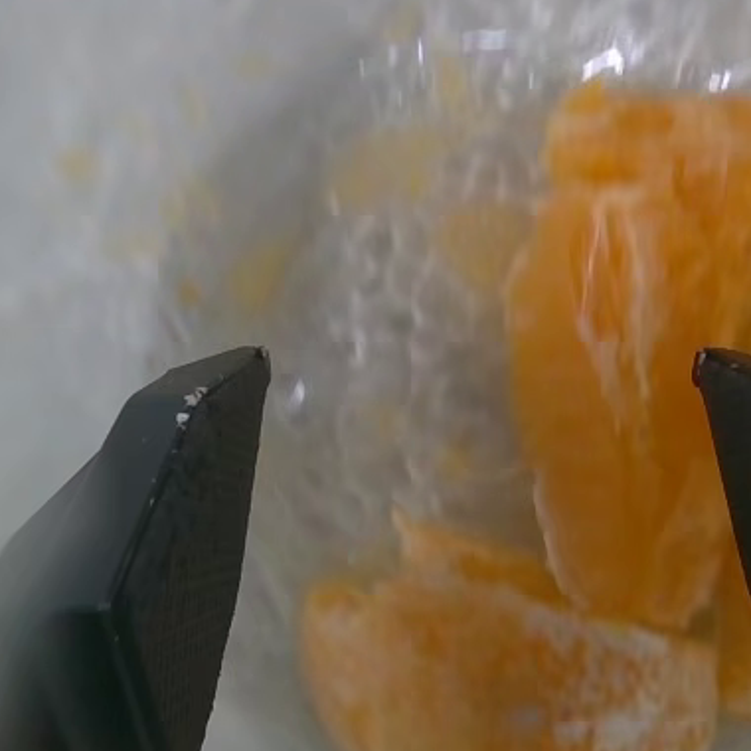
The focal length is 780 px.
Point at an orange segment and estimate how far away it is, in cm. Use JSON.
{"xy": [619, 289], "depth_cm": 11.0}
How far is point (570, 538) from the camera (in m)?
0.107
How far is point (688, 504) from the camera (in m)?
0.105
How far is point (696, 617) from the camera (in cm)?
10.5
